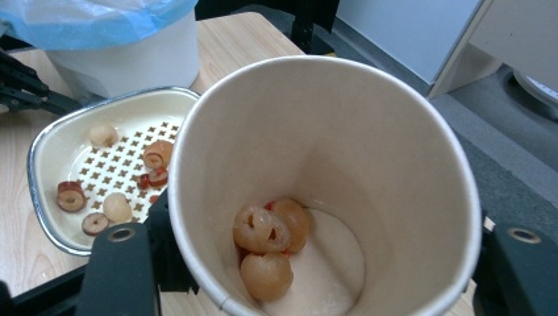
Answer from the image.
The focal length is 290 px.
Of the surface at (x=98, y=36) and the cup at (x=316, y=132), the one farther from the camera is the surface at (x=98, y=36).
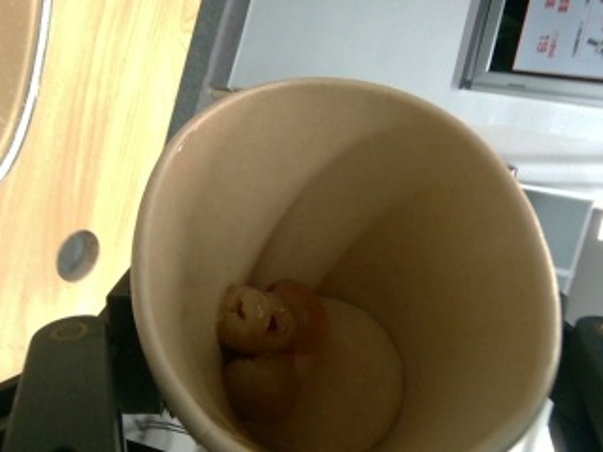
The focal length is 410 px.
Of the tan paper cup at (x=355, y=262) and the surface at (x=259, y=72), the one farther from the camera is the surface at (x=259, y=72).
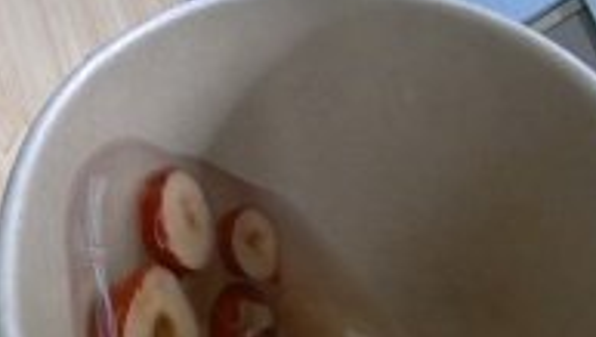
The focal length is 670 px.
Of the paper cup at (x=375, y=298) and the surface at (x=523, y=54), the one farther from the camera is the paper cup at (x=375, y=298).
